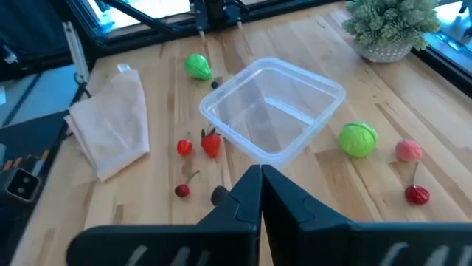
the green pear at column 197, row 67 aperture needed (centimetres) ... 5
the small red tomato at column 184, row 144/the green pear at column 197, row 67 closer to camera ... small red tomato
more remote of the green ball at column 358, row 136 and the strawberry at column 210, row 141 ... strawberry
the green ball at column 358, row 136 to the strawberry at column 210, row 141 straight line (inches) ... 9
